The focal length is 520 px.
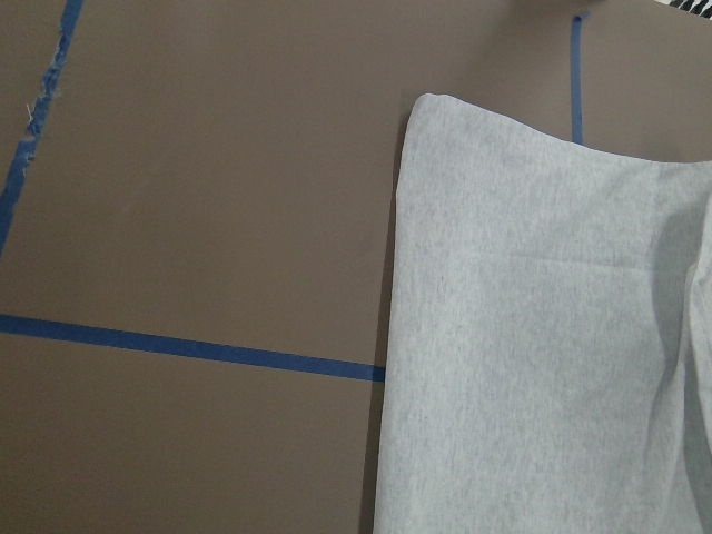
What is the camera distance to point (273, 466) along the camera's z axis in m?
0.31

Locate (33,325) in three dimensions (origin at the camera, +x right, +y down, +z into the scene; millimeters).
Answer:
(-185, 32, 295)

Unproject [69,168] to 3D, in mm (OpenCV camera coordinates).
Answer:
(-180, -64, 323)

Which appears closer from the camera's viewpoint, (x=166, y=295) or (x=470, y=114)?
(x=166, y=295)

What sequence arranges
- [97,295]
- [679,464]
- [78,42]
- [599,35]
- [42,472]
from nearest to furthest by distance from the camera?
[42,472]
[97,295]
[78,42]
[679,464]
[599,35]

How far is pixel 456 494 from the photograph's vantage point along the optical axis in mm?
329

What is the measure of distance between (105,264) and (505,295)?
0.887 feet

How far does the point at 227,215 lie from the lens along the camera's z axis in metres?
0.34

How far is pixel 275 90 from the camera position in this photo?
1.231 feet

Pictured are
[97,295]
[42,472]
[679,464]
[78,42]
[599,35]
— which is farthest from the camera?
[599,35]

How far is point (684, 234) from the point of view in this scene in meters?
0.44

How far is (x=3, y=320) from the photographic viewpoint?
0.958 feet

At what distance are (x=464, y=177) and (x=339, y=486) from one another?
0.780 ft

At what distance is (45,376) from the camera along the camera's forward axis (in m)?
0.29

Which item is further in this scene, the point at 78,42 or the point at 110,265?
the point at 78,42

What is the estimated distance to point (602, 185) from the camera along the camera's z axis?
42.9cm

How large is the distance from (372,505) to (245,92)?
0.948ft

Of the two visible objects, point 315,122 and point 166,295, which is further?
point 315,122

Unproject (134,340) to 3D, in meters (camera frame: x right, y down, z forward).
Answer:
(-0.132, 0.042, 0.307)

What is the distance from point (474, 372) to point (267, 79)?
255mm

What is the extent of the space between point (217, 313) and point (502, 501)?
0.722ft

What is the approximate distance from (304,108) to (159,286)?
0.16 metres

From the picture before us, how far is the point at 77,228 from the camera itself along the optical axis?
315mm
